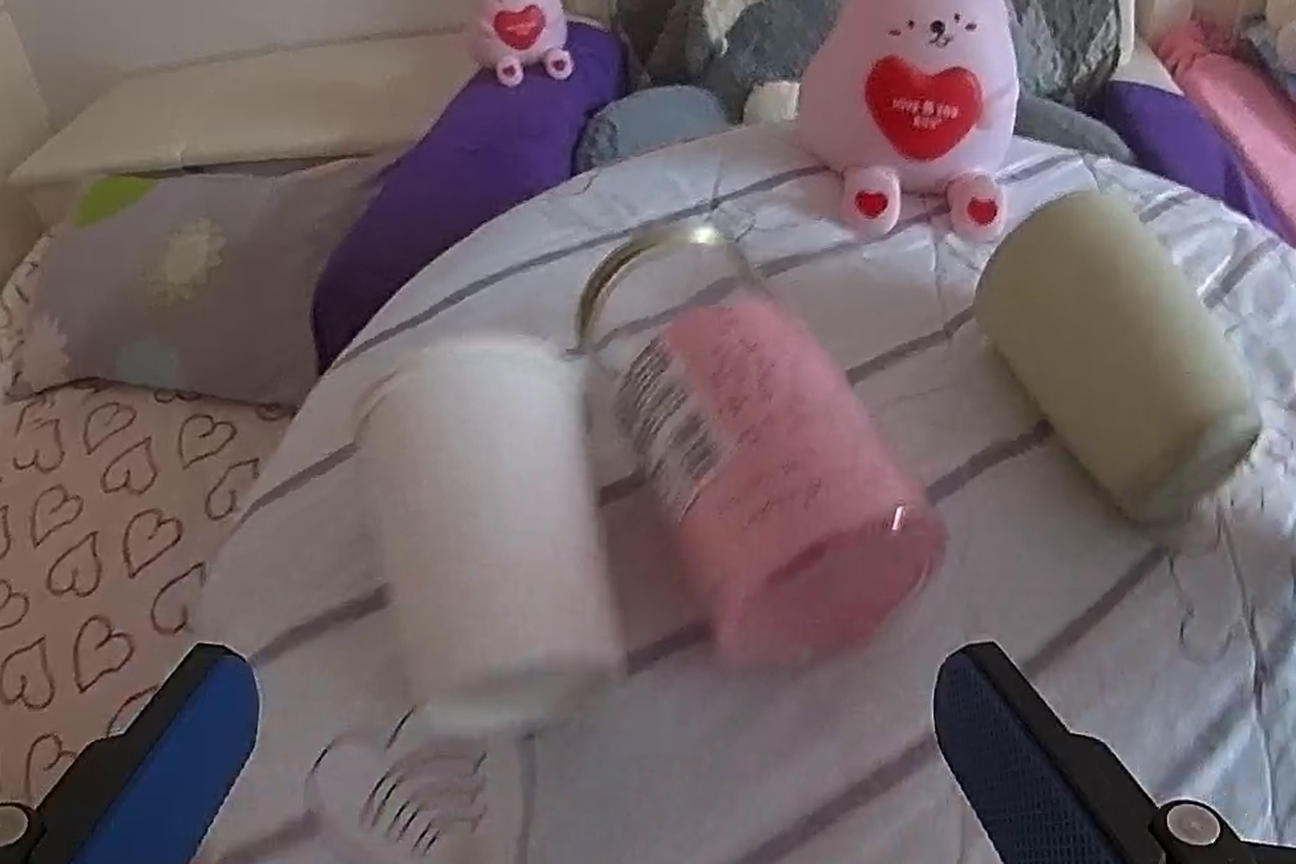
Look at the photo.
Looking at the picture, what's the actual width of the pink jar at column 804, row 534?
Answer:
Around 6.2 centimeters across.
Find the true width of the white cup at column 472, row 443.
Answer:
Around 5.9 centimeters, I'd say.
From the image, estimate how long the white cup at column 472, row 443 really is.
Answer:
Maybe 10.9 centimeters.
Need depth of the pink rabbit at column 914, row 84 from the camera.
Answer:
About 33.9 centimeters.
